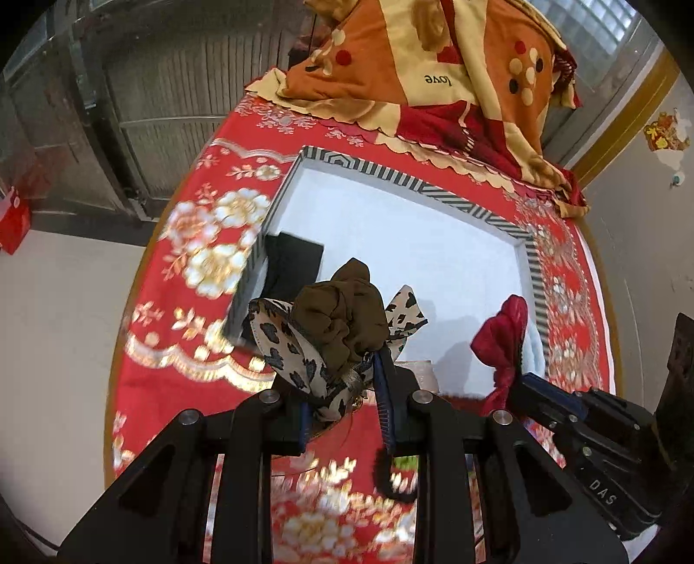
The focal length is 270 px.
Distance (the striped-rim white tray at (434, 191), the orange blanket at (434, 70)): 29.7 cm
the orange blanket at (434, 70) z-depth: 35.6 cm
3D dist point (448, 355) to point (230, 283): 22.2 cm
nearer the camera, point (230, 283) or the striped-rim white tray at (434, 191): point (230, 283)
point (448, 355)-to-point (351, 201) depth gap: 5.0 cm
less depth (point (496, 113) vs point (376, 316)): point (376, 316)
